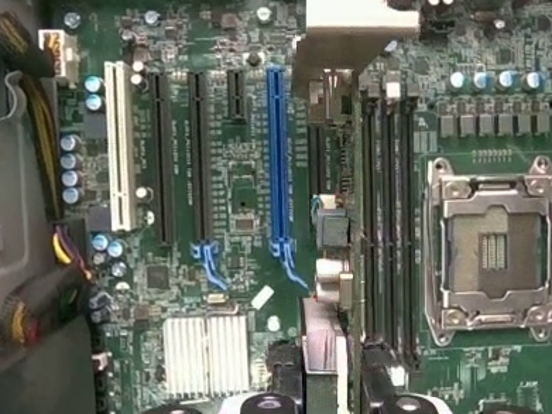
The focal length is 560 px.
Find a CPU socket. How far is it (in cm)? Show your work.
Location: (489, 225)
Edge pixels: (490, 175), (494, 328)
Apparent span = √((494 − 490)² + (328 − 175)²) = 153 px
Physical span ≈ 8.3 cm
Depth = focal length × physical span ÷ apparent span = 560 × 8.3 ÷ 153 = 30.4 cm
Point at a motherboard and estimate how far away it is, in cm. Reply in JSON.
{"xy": [206, 173], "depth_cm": 28.9}
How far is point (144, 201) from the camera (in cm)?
29.3
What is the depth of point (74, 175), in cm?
28.6
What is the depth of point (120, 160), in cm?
28.1
